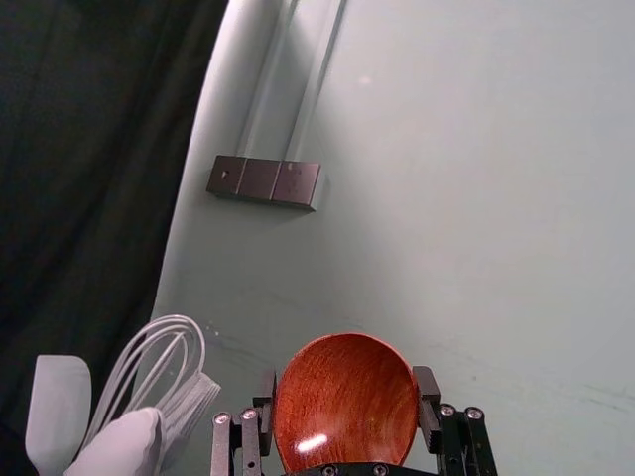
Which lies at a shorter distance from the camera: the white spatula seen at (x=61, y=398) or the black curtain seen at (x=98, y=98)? white spatula
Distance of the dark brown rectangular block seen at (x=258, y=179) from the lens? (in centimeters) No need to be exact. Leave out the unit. 82
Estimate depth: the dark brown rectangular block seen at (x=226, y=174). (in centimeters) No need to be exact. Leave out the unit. 85
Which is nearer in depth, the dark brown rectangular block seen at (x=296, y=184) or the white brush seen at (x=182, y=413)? white brush
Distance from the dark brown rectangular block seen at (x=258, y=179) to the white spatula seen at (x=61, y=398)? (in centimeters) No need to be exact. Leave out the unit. 63
